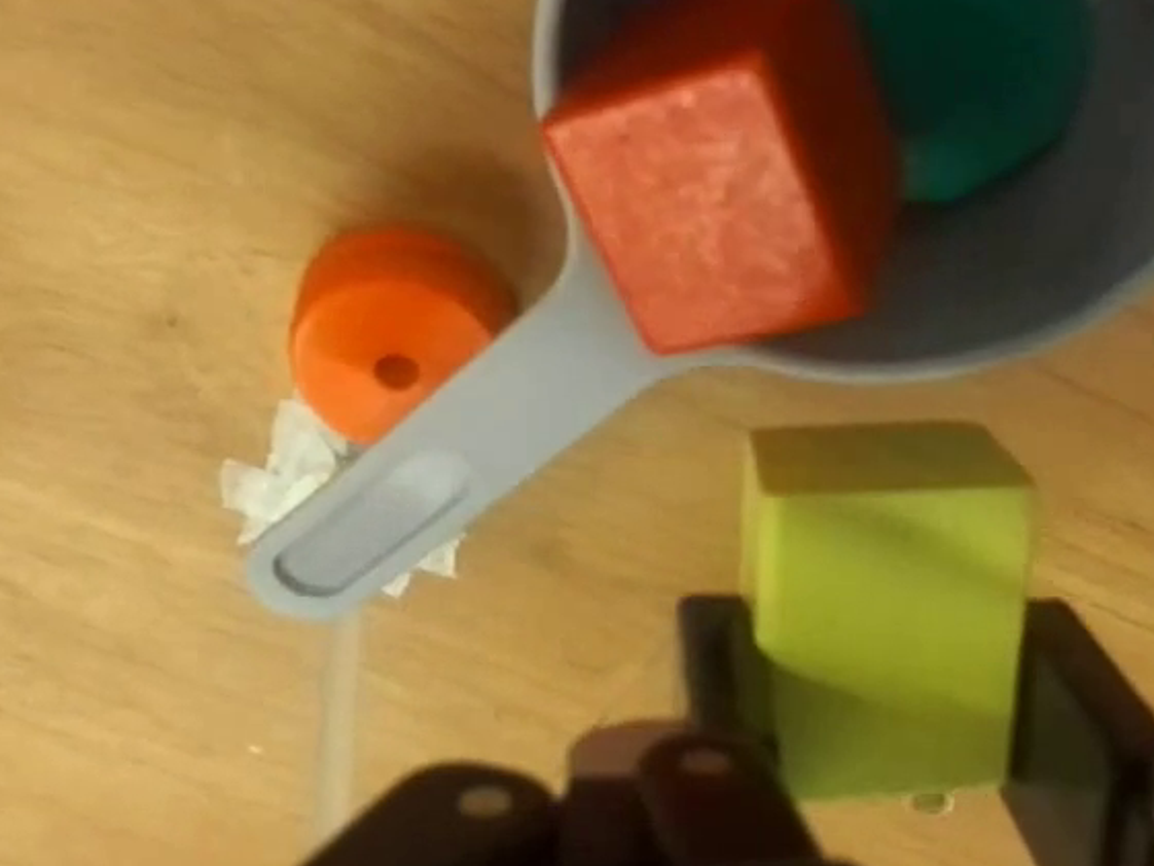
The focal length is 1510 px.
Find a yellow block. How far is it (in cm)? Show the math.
Pixel: (889, 507)
Edge pixels: (751, 610), (1023, 610)
Apparent span = 1023 - 751 = 272 px
True span ≈ 2.8 cm
Depth = focal length × true span / apparent span = 1510 × 2.8 / 272 = 15.5 cm
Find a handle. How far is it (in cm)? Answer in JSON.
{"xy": [560, 373], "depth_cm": 19.8}
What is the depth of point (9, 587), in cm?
31.3
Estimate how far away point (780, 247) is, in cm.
16.5
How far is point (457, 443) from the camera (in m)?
0.208
